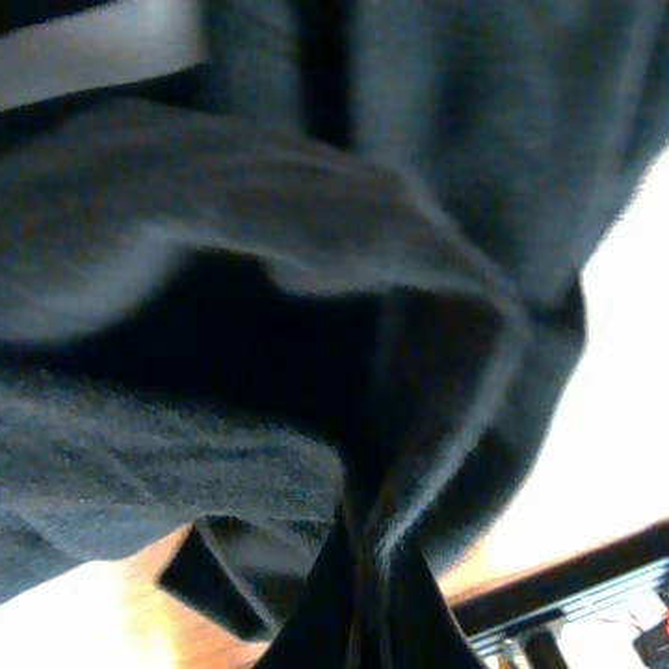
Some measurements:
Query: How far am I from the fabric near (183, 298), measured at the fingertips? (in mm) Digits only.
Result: 73
